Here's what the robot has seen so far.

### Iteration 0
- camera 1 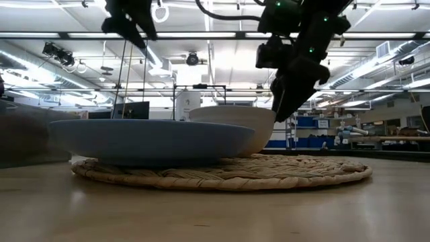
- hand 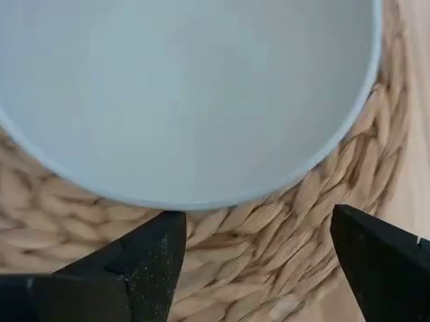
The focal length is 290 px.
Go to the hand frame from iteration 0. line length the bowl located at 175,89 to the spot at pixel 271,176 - 67mm.

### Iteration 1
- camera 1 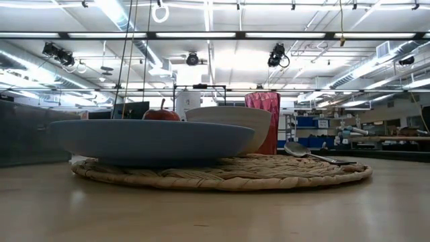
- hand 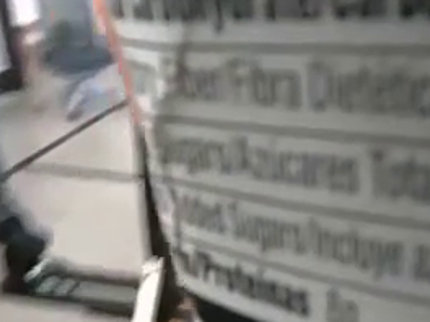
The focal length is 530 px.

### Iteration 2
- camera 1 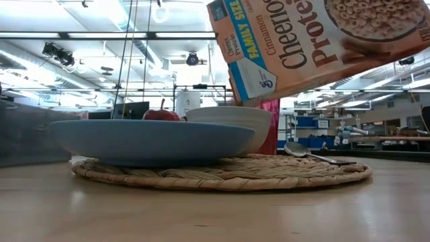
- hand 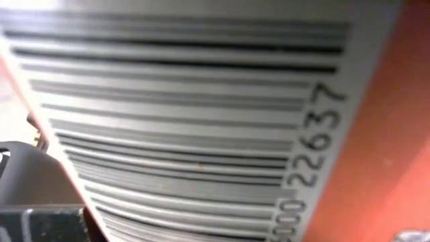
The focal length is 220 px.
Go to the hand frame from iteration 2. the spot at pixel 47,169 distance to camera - 280mm.
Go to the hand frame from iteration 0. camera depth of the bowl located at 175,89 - 139mm.
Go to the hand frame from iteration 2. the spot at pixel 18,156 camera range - 247mm.
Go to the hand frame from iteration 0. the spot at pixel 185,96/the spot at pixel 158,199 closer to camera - The spot at pixel 158,199.
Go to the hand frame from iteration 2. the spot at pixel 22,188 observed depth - 239mm.
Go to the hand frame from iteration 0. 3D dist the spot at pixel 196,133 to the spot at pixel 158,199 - 39mm.
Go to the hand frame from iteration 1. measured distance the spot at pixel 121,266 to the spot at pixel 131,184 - 828mm.
